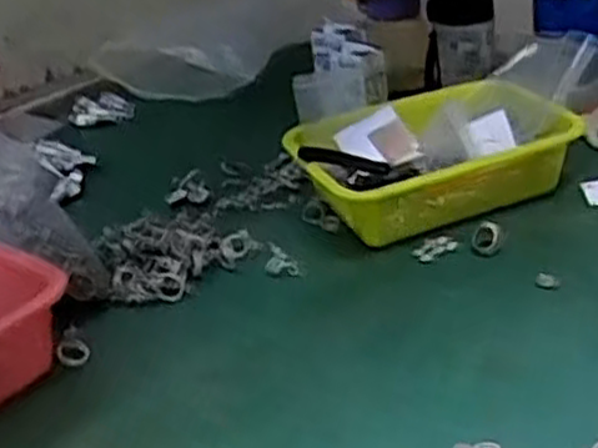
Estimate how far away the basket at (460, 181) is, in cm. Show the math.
Edges: (315, 190), (584, 121)
Real span ≈ 28.2 cm
Span in the image = √((584 − 315)² + (190 − 121)²) = 278 px
Focal length ≈ 860 px
Depth = focal length × real span / span in the image = 860 × 28.2 / 278 = 87.2 cm
